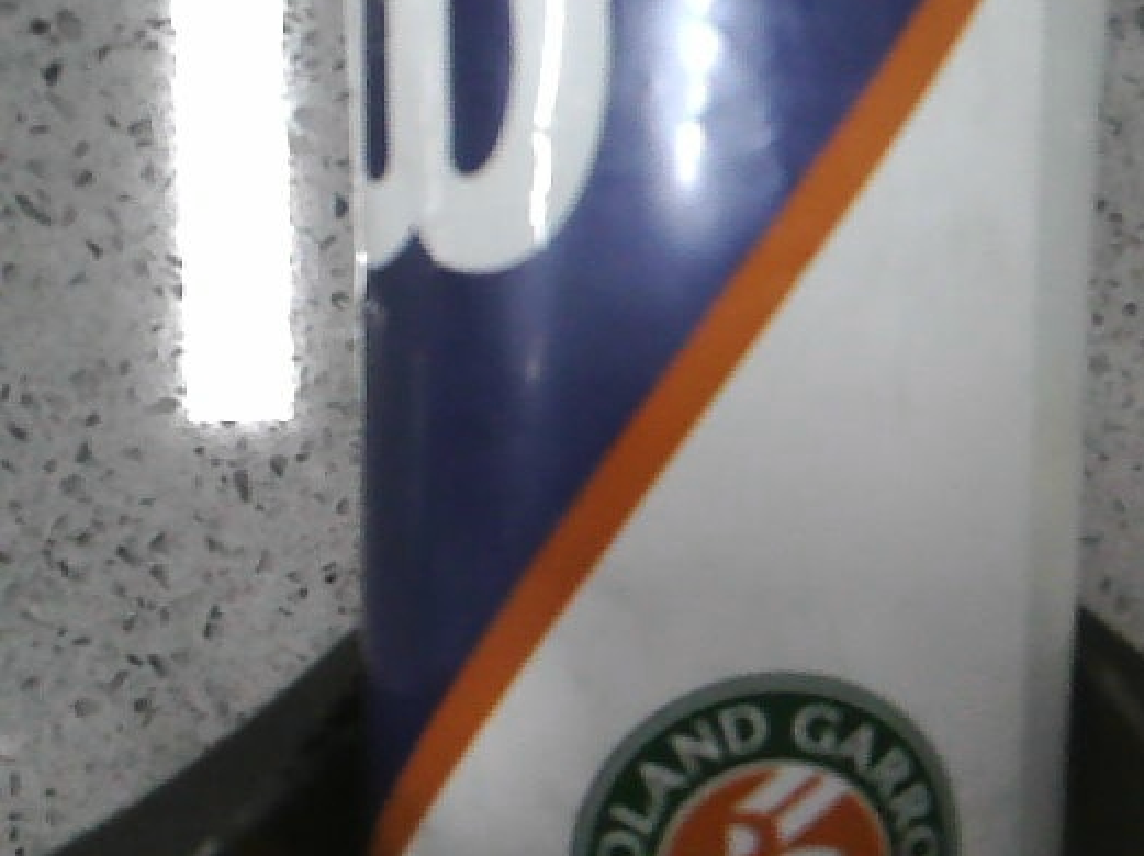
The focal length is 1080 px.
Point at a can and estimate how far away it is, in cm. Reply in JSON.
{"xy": [723, 150], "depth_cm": 6.6}
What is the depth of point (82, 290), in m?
0.135
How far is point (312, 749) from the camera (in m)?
0.079
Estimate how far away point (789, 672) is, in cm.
6.8
